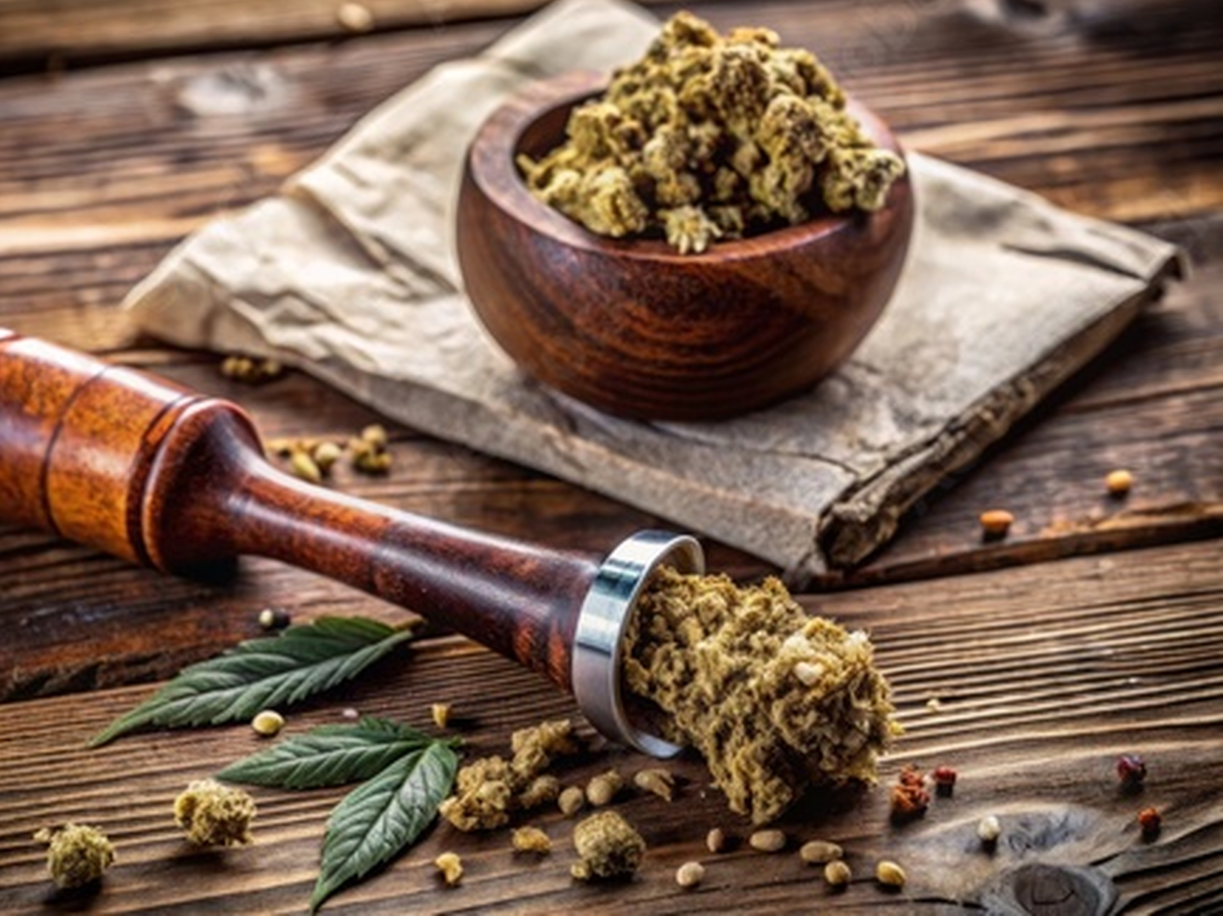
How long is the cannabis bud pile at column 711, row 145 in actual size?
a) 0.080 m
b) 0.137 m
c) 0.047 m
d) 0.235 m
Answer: a) 0.080 m
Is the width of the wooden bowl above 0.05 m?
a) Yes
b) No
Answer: a) Yes
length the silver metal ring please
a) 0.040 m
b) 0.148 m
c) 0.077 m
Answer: a) 0.040 m
